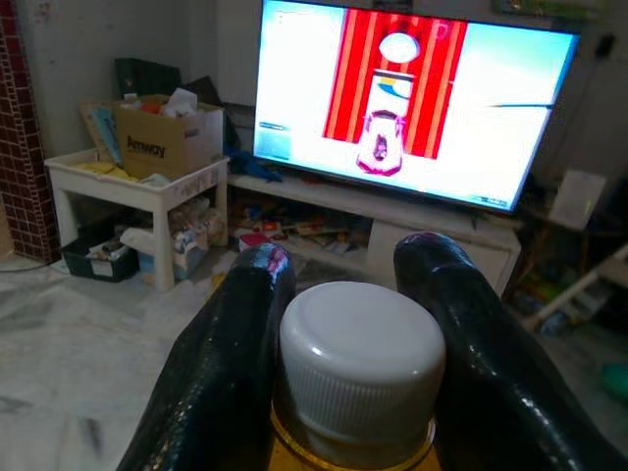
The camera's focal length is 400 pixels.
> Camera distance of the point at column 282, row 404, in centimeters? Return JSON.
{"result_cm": 6.7}
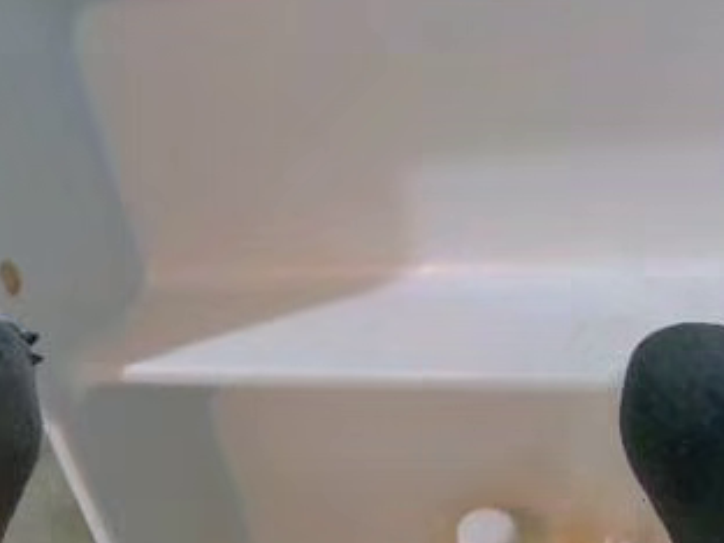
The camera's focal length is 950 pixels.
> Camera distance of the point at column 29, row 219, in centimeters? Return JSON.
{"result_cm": 39.6}
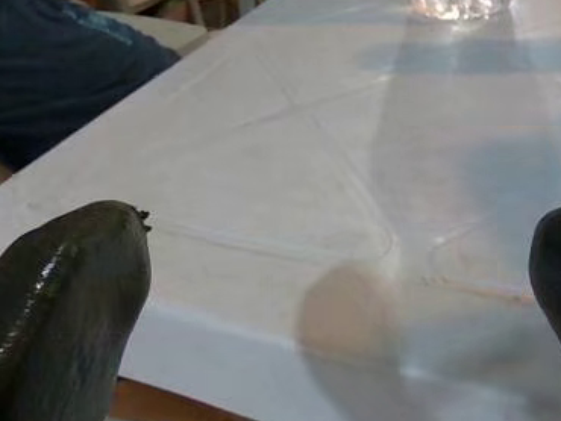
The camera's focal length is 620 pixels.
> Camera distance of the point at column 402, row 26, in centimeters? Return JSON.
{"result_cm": 35.3}
